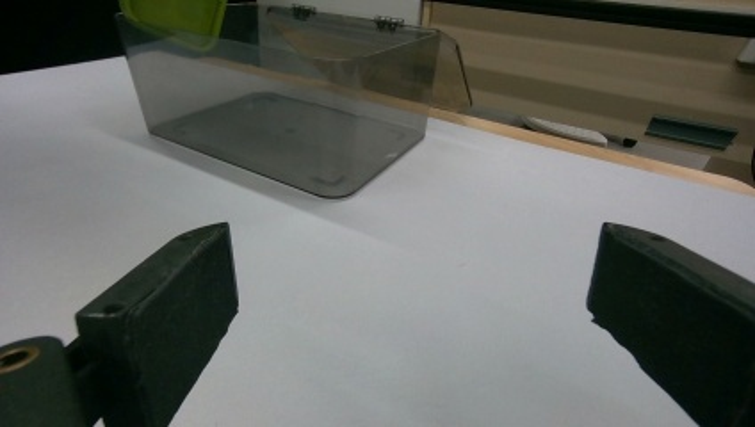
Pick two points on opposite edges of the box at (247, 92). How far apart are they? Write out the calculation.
Actual size ≈ 25.4 cm
Edges: (131, 78), (426, 116)
Size in pixels = sqrt((426 - 131)^2 + (116 - 78)^2) = 297 px
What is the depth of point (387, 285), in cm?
21.2
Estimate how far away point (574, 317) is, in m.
0.200
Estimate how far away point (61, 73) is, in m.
0.486
